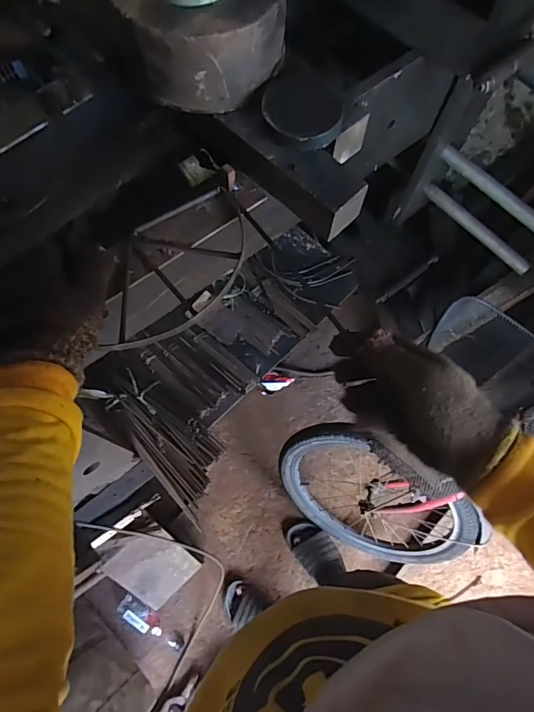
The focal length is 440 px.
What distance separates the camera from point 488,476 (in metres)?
0.327

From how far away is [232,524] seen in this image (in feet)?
4.142

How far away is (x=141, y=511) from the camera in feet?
3.374

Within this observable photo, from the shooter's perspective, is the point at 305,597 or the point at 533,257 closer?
the point at 305,597

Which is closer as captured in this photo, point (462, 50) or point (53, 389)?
point (53, 389)

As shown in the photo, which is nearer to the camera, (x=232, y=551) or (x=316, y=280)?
(x=316, y=280)

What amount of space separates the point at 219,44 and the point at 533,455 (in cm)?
42.2

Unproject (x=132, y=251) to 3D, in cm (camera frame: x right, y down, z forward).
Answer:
(-13.3, -10.4, 44.0)

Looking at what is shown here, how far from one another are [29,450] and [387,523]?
106.6cm

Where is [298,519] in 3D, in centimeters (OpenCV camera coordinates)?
(9.0, 46.7, 126.8)

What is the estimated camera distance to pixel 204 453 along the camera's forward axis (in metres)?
0.904

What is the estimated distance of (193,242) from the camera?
0.449 meters

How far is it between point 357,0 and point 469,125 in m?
0.288

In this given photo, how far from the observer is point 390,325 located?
140.1 centimetres

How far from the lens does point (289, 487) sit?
1.177m

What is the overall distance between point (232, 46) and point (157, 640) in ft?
4.316

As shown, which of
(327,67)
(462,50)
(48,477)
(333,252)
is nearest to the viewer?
(48,477)

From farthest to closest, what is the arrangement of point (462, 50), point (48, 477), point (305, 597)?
point (462, 50)
point (305, 597)
point (48, 477)

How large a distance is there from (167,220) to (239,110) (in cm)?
13.4

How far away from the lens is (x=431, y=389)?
1.073 feet

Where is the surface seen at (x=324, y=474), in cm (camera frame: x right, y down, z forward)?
(16.9, 34.7, 130.3)

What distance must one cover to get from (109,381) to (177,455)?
216 mm

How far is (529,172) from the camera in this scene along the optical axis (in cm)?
101.5
